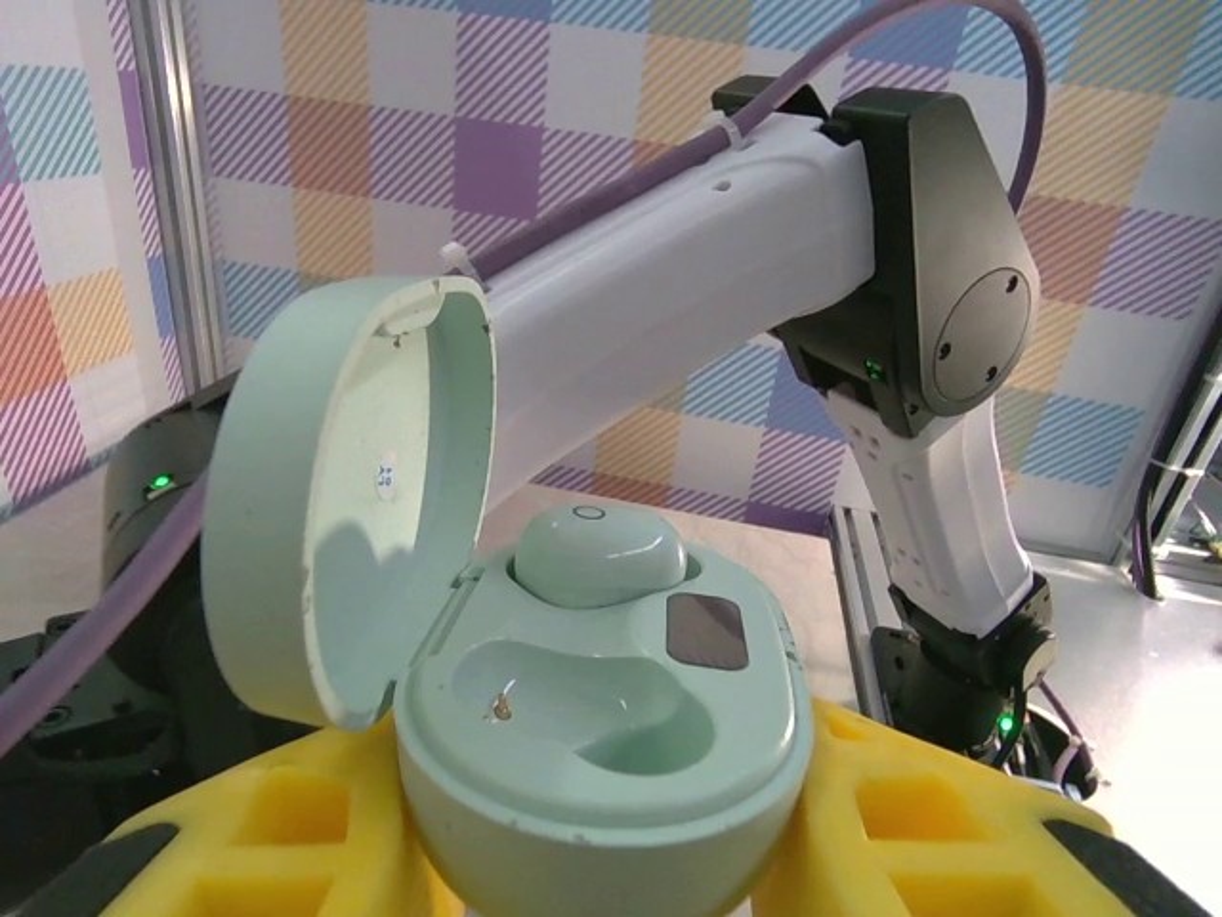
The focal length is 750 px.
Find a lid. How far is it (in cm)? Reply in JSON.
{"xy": [354, 444], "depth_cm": 7.9}
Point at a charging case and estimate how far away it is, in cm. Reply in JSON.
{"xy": [676, 734], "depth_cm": 6.8}
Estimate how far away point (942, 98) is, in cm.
20.8
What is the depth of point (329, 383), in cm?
6.1
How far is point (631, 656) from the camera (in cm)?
7.5
